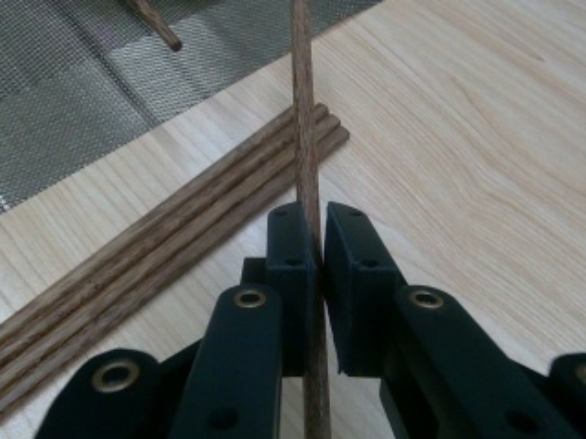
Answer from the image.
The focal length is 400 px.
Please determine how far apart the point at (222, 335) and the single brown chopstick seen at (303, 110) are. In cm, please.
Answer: Approximately 8cm.
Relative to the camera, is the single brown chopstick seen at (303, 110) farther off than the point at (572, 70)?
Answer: No.
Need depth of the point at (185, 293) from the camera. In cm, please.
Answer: Estimated at 14cm.
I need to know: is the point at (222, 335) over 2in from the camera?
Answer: Yes.
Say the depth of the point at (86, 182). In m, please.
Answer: Somewhere near 0.15m.
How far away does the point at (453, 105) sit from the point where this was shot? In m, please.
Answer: I'd say 0.20m.
